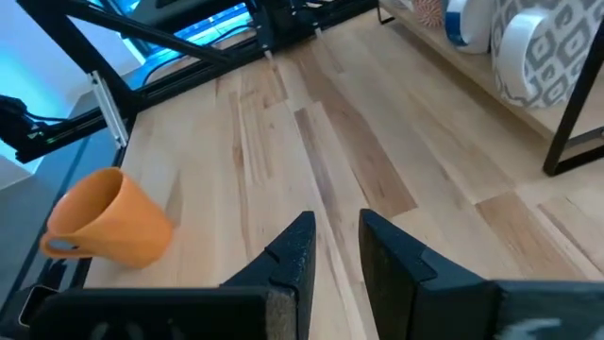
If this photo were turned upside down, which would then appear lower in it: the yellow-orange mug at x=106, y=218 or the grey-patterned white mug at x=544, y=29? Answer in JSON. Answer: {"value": "the grey-patterned white mug"}
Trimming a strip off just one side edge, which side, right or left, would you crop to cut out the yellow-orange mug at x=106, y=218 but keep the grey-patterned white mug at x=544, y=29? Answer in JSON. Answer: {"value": "left"}
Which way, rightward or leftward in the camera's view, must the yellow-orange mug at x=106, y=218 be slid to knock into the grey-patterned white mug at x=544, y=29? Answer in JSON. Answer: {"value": "rightward"}
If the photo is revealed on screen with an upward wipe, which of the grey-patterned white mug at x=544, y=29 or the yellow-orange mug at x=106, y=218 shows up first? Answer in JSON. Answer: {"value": "the yellow-orange mug"}
